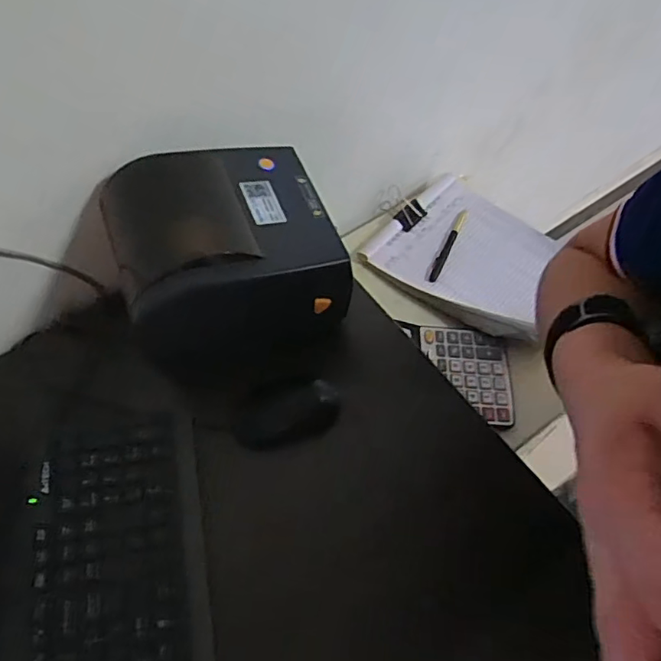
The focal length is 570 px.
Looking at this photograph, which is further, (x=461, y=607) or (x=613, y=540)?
(x=461, y=607)

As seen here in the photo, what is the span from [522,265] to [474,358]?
0.16 metres

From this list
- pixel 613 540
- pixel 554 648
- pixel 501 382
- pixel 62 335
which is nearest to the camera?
pixel 613 540

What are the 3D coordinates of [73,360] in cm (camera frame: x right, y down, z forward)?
(-27.8, 3.3, 61.6)

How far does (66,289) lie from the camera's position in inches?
24.26

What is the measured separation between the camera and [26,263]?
1.887ft

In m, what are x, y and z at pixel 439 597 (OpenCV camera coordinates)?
(0.100, 0.245, 0.521)

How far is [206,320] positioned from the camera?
59.5cm

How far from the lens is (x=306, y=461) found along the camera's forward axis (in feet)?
1.89

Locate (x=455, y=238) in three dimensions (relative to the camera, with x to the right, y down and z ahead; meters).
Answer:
(0.188, -0.138, 0.852)

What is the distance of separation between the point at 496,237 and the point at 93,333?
1.875ft

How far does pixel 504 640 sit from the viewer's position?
1.622ft

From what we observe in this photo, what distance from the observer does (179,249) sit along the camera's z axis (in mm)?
559

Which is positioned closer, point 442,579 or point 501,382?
point 442,579

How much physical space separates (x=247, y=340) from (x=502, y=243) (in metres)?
0.44

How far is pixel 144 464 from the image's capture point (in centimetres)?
54.7

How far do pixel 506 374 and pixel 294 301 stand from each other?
0.31 m

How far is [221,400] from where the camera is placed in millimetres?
591

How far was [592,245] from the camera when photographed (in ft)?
1.30

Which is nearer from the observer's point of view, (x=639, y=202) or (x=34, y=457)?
(x=639, y=202)

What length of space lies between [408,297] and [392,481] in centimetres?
31.5

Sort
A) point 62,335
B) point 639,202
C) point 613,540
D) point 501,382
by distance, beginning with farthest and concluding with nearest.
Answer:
point 501,382 > point 62,335 > point 639,202 > point 613,540

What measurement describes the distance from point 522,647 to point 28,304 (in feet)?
1.90
